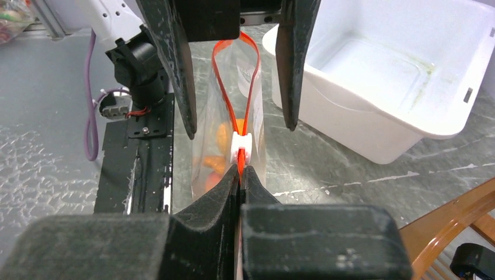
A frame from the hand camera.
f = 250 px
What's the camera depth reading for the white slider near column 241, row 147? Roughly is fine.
14 cm
